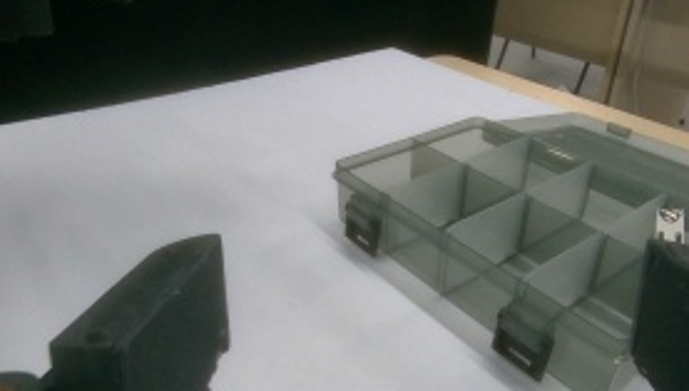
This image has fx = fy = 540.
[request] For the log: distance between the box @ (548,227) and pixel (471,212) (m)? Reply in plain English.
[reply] The estimated distance from pixel (471,212) to the box @ (548,227) is 0.058 m.
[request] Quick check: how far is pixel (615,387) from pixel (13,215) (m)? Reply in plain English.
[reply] The vector from pixel (615,387) to pixel (13,215) has a length of 0.364 m.
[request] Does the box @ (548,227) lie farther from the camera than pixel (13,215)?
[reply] No
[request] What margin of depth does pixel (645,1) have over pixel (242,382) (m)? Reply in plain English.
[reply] Pixel (645,1) is farther from the camera than pixel (242,382) by 1.354 m.
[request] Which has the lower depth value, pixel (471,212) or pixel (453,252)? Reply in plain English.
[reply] Between pixel (471,212) and pixel (453,252), the one closer to the camera is pixel (453,252).
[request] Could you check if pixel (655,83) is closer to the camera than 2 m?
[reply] Yes
